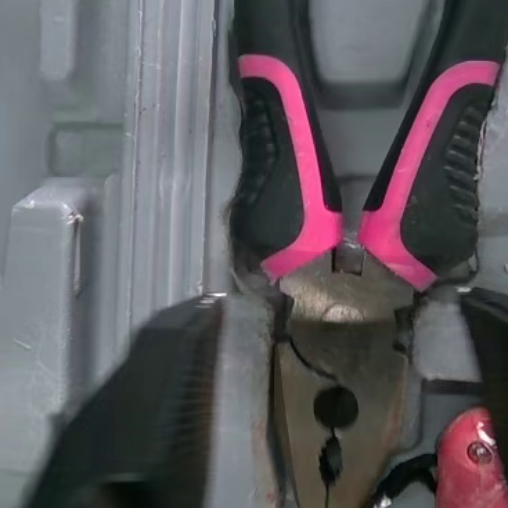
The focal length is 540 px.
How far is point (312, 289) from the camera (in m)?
0.112
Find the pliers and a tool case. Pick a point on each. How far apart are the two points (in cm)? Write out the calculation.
Pliers: at (341, 341), depth ≈ 11.2 cm
Tool case: at (68, 110), depth ≈ 13.1 cm
Offset across the image ≈ 8.3 cm
Depth offset = 13.1 − 11.2 = 1.9 cm
Straight-line distance = √(offset across the image² + depth offset²) = √(8.3² + 1.9²) = 8.5 cm
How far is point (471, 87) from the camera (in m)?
0.102
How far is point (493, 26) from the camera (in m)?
0.103
